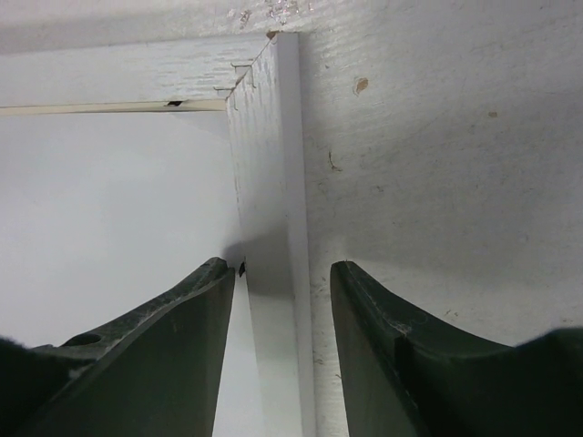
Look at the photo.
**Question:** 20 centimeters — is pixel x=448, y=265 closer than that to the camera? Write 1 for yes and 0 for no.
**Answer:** 1

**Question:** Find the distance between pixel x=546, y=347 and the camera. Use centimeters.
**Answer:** That's 3.3 centimeters.

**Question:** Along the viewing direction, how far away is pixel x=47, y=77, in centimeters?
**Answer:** Approximately 13.5 centimeters.

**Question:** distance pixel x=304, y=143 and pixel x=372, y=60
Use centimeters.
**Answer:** 3.6 centimeters

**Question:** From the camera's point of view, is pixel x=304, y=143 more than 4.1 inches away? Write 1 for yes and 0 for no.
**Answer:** 1

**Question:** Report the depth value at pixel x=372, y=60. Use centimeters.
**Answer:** Around 12.8 centimeters.

